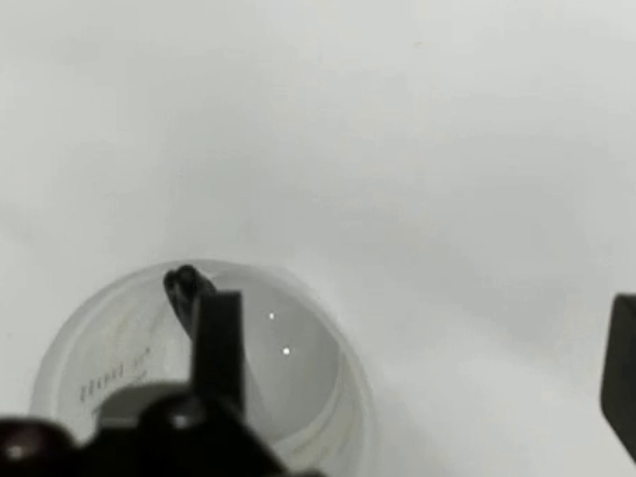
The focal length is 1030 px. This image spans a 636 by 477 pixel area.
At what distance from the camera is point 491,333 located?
37.2 cm

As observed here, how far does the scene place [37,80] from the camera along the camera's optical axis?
37.3 cm

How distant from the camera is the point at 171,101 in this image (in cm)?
37.1

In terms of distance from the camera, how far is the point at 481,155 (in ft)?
1.20

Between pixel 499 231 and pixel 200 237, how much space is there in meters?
0.11

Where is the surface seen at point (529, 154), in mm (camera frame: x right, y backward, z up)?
(73, -366, 29)

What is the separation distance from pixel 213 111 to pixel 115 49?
0.140ft

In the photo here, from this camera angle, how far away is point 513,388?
1.225 feet

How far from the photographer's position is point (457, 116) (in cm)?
36.5

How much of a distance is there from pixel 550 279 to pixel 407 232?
0.171 feet

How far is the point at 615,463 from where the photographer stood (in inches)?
14.73

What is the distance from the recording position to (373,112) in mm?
367

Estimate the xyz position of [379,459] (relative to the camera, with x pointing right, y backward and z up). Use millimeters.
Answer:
(22, -378, -81)

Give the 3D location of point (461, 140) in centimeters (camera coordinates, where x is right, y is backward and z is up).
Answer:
(5.0, -36.6, 3.5)

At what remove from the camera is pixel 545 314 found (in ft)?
1.22

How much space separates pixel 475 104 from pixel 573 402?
11.1 cm

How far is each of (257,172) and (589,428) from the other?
149mm

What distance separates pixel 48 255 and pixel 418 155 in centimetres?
14.2
